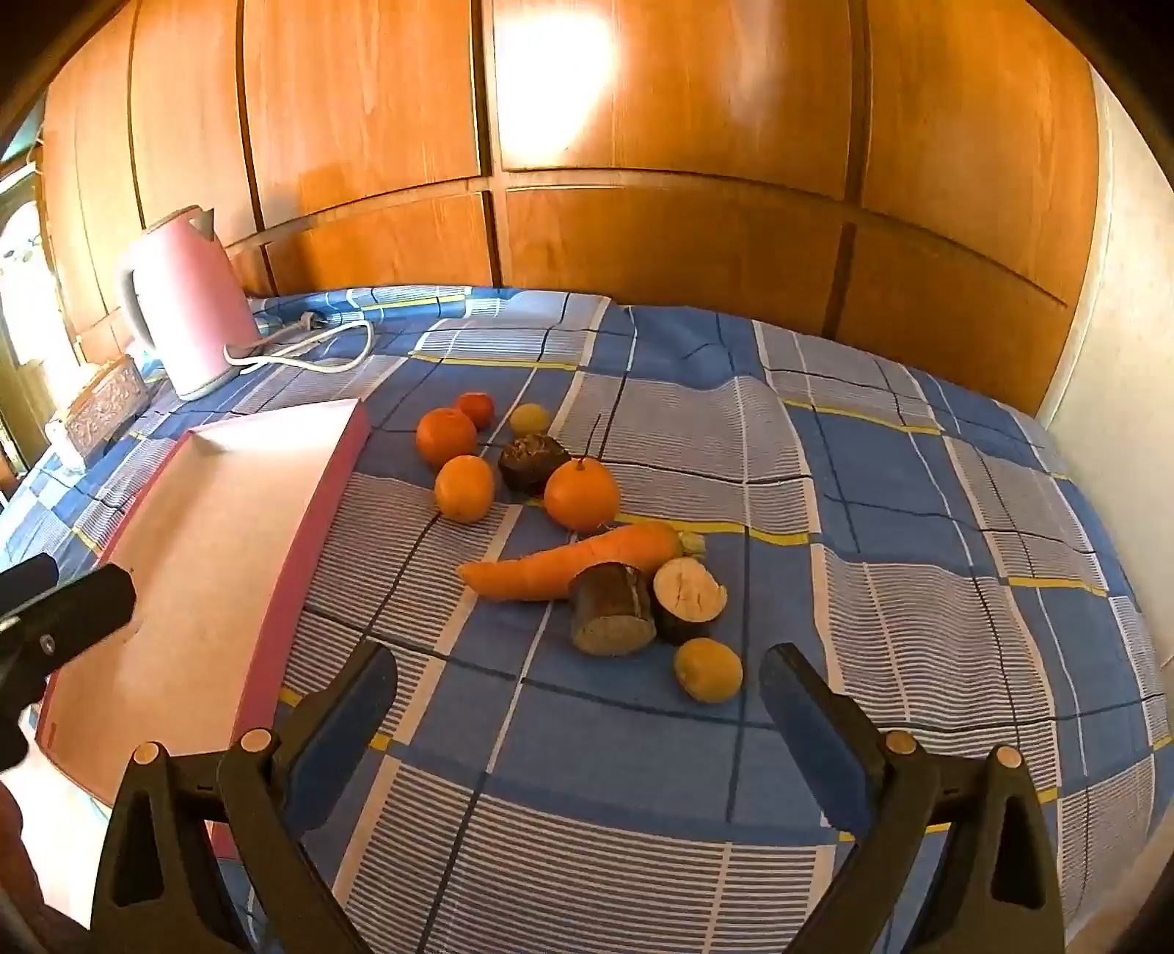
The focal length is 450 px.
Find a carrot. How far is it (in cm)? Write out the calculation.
Pixel: (544, 574)
Opposite edges: (474, 590), (697, 537)
Span in the image = sqrt((697 - 474)^2 + (590 - 537)^2) = 229 px
Actual span ≈ 10.8 cm
Distance from the camera = focal length * actual span / span in the image = 450 * 10.8 / 229 = 21.2 cm
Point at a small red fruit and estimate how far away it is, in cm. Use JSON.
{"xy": [475, 405], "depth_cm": 30.4}
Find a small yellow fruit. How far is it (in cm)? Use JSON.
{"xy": [706, 667], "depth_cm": 16.3}
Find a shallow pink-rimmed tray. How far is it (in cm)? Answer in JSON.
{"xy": [221, 538], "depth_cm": 23.3}
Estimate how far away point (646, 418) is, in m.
0.32
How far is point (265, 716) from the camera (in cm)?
14.9
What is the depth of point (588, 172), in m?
0.37
